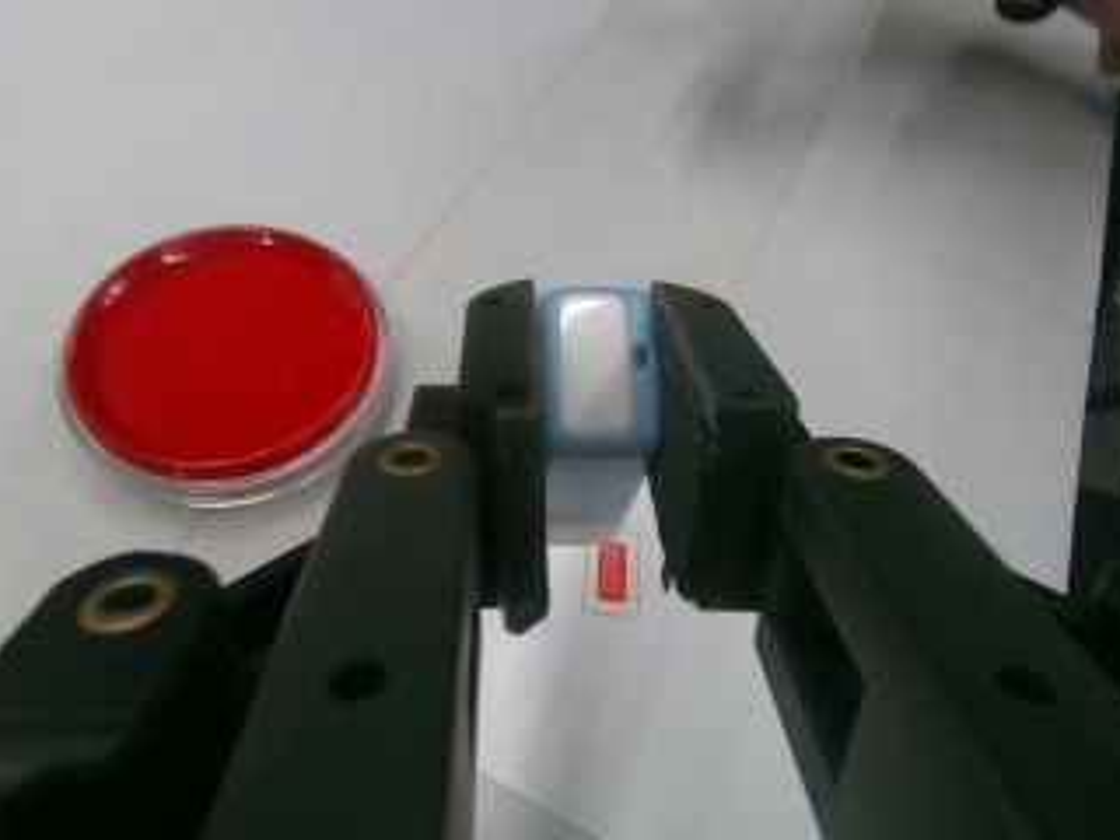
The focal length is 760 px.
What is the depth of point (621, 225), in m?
0.24
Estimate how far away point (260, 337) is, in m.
0.20
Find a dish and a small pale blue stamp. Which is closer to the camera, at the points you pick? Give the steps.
Dish: at (222, 362), depth ≈ 19.0 cm
Small pale blue stamp: at (593, 393), depth ≈ 10.3 cm
Depths: 10.3 < 19.0
Closer to the camera: small pale blue stamp
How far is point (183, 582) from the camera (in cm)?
6.3
